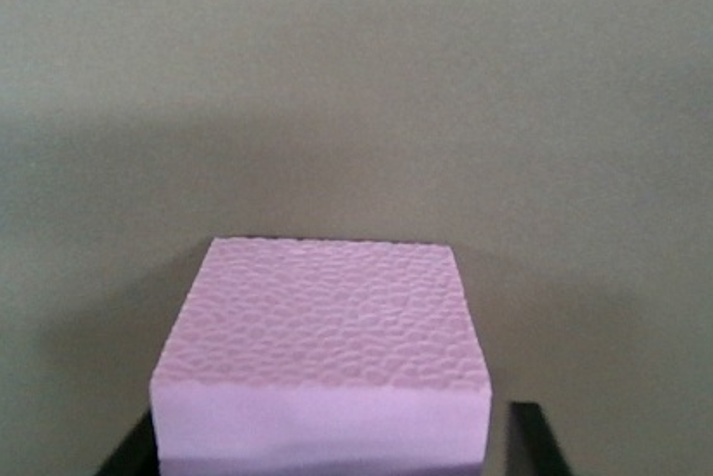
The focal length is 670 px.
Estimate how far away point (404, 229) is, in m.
0.179
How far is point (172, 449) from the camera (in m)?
0.119
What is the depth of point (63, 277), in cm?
17.7
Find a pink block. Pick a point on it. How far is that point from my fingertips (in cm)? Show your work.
Where the fingertips would meet: pixel (349, 446), depth ≈ 16.4 cm
Pink block: pixel (322, 383), depth ≈ 11.7 cm
Ahead = object depth − fingertip depth = 11.7 − 16.4 = -4.7 cm
Right of the fingertips ≈ -0.2 cm
Down from the fingertips ≈ -2.9 cm
Total distance = √(ahead² + right² + down²) = √((-4.7)² + (-0.2)² + (-2.9)²) = 5.5 cm
